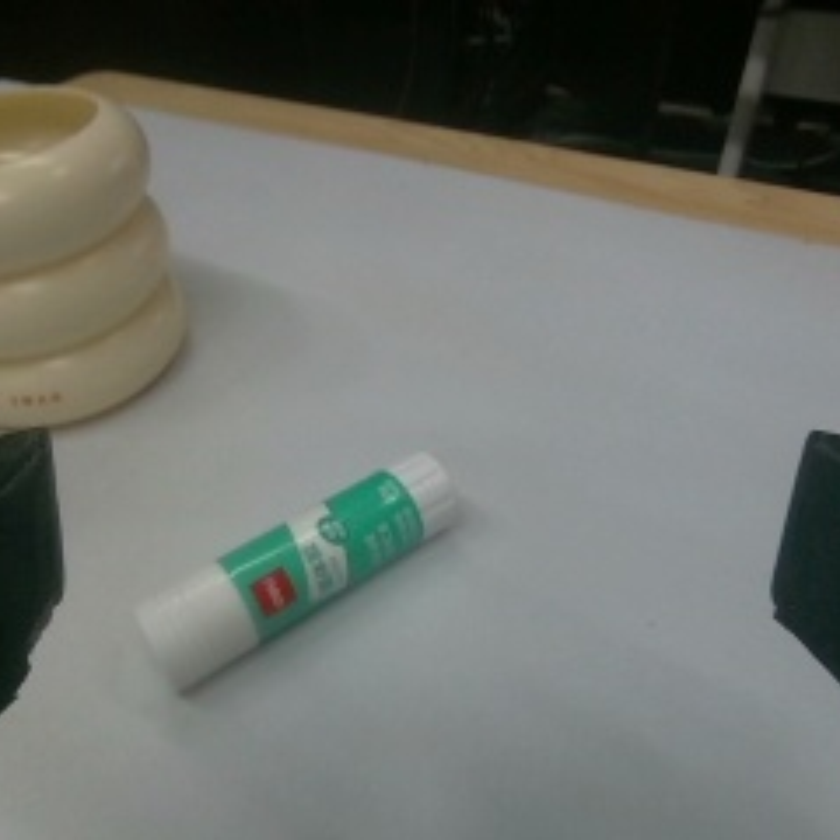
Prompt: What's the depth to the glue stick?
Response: 19.9 centimetres

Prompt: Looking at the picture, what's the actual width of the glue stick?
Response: 2.4 centimetres

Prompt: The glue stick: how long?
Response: 9.3 centimetres

